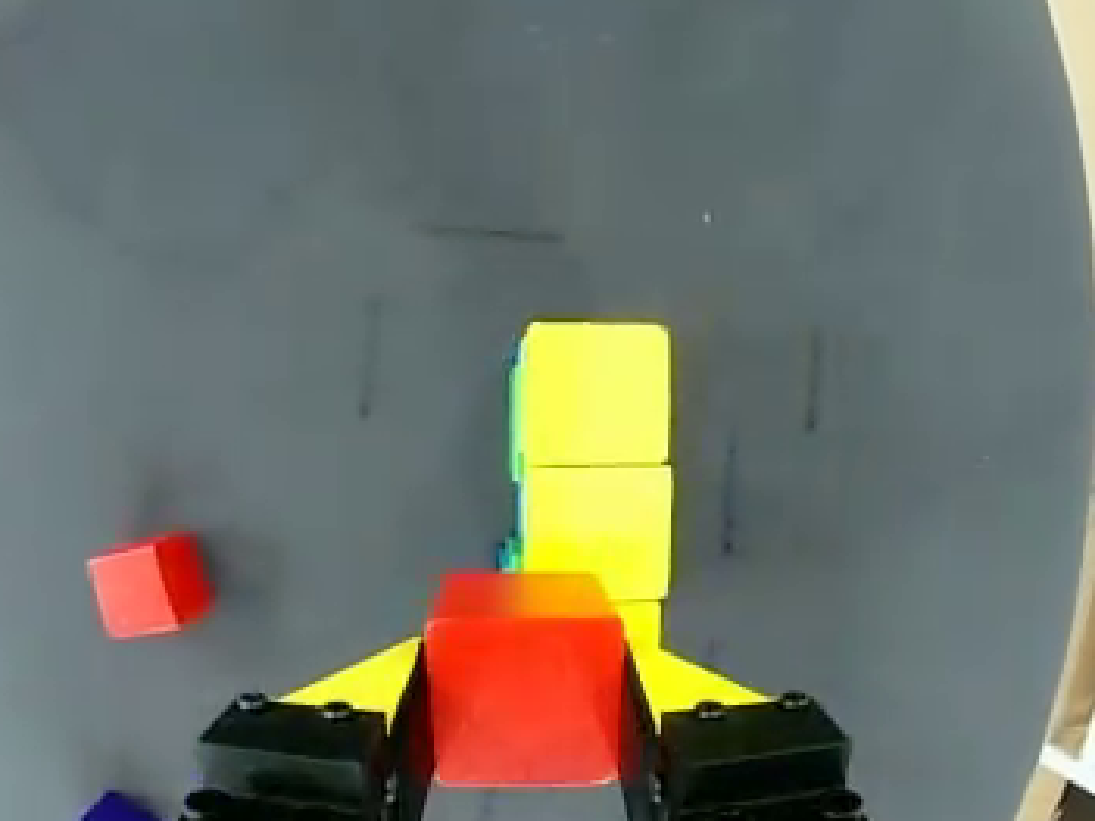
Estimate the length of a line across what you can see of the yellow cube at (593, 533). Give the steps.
Actual size ≈ 3.1 cm
Opposite edges: (522, 533), (669, 533)
Size in the image = 669 - 522 = 147 px
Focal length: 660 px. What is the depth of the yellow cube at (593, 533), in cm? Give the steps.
Depth = focal length × actual size / size in the image = 660 × 3.1 / 147 = 13.9 cm
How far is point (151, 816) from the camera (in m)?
0.207
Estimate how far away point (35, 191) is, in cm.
20.6
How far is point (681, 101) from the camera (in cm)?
22.8
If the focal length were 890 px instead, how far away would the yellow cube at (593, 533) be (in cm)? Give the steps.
Depth = focal length × actual size / size in the image = 890 × 3.1 / 147 = 18.8 cm
